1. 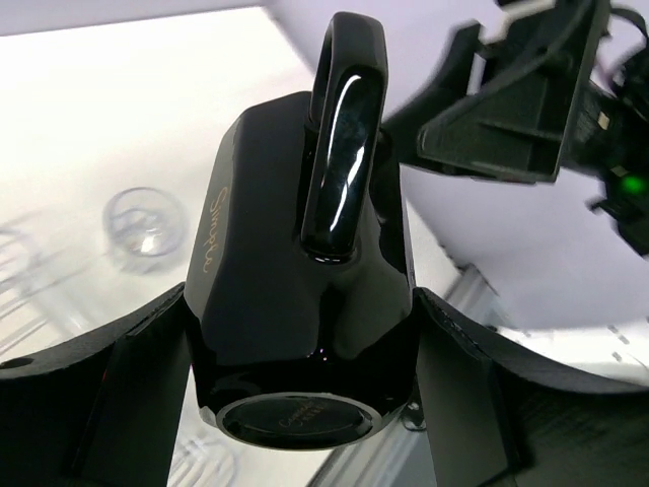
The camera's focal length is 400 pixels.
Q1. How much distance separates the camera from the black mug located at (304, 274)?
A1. ~10.6 centimetres

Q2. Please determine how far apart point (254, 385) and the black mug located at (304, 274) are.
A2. ~3.0 centimetres

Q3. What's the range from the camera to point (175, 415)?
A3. ~12.4 centimetres

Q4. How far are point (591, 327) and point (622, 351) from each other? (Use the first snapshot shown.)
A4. ~37.6 centimetres

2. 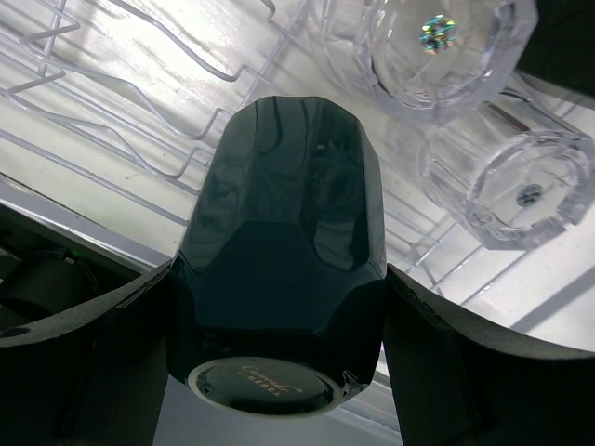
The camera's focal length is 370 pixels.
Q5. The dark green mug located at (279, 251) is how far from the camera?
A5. ~10.1 centimetres

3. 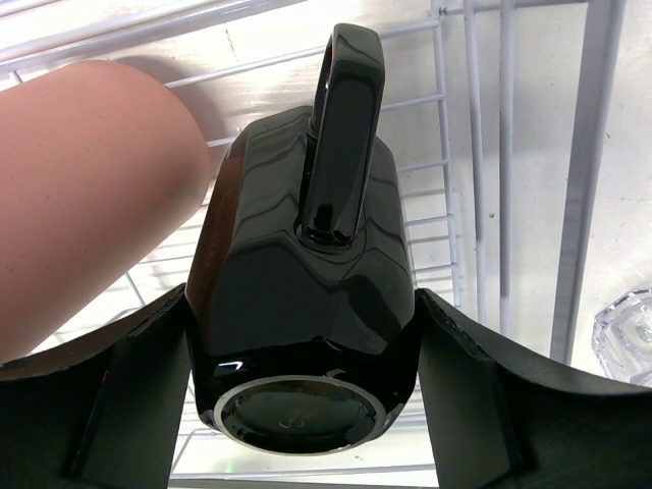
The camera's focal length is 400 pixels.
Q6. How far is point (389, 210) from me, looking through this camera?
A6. ~12.9 centimetres

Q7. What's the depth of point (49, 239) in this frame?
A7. ~10.4 centimetres

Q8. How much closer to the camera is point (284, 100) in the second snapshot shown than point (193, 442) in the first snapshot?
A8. 30.6 centimetres

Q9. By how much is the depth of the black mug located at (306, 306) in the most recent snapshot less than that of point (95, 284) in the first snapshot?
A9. 35.9 centimetres

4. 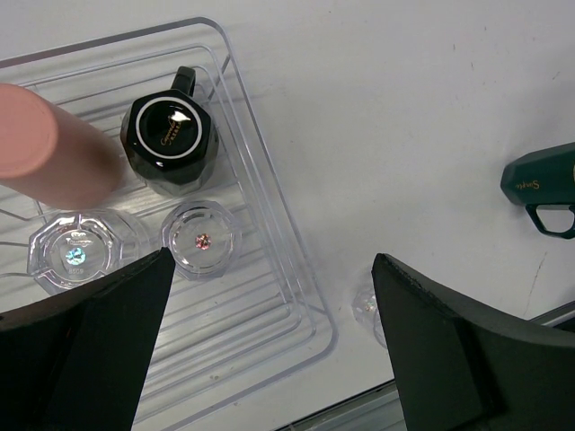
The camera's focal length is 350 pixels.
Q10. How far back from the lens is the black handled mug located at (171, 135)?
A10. ~26.0 centimetres

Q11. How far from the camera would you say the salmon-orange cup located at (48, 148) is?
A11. ~22.2 centimetres

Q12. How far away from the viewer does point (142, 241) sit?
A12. ~36.0 centimetres

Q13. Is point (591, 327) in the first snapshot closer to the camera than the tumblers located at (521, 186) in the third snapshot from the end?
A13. no

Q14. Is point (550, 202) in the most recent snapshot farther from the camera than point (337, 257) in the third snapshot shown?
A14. yes

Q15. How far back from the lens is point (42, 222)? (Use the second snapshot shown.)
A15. ~30.1 centimetres

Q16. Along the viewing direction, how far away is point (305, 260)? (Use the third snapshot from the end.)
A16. ~10.0 centimetres

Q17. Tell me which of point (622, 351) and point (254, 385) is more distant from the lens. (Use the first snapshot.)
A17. point (622, 351)

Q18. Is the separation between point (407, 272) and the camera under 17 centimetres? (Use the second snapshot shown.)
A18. no

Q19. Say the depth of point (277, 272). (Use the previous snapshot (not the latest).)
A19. ~10.7 centimetres

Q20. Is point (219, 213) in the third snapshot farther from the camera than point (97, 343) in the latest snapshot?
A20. yes

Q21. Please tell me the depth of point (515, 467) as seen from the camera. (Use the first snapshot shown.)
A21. ~7.1 centimetres

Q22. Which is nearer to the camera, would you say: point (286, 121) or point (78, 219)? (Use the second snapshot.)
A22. point (286, 121)

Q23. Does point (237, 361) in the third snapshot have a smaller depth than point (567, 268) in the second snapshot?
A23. yes

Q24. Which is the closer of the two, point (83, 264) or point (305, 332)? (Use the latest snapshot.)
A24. point (83, 264)

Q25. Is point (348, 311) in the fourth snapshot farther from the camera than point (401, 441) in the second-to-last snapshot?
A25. yes

